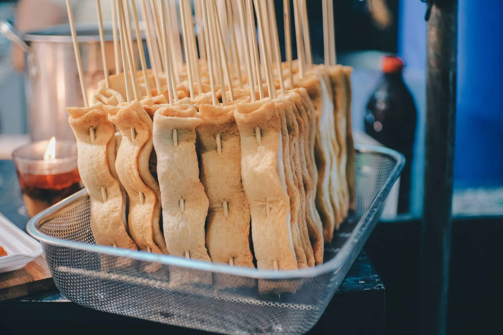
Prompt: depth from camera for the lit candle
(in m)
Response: 0.798 m

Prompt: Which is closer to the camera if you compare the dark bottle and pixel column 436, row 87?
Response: pixel column 436, row 87

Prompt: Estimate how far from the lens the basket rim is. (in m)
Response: 0.544 m

